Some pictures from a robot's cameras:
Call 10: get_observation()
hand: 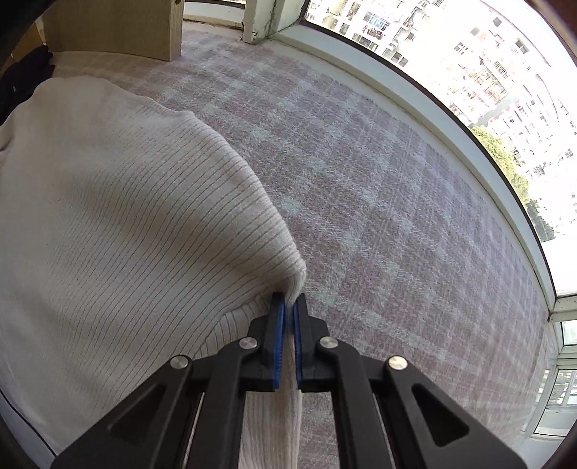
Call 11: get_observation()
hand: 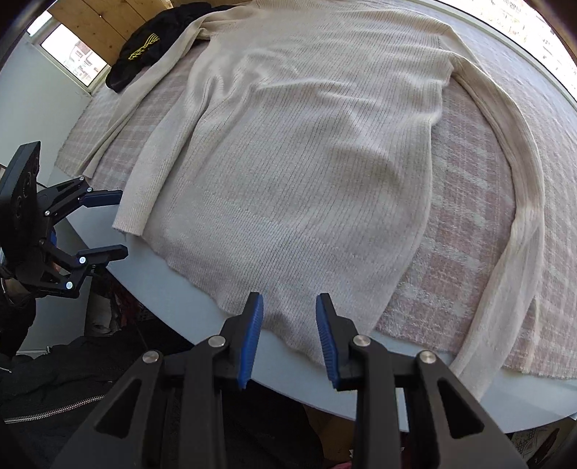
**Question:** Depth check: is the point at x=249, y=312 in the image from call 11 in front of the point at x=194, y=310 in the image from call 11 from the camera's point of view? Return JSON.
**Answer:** {"value": true}

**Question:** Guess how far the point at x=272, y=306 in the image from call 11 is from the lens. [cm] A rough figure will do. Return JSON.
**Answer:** {"value_cm": 16}

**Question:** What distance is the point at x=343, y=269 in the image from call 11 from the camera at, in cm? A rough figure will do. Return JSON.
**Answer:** {"value_cm": 15}

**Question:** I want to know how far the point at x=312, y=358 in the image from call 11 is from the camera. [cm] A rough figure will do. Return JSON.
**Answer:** {"value_cm": 15}

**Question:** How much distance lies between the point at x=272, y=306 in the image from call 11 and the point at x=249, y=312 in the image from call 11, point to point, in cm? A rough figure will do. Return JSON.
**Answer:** {"value_cm": 5}

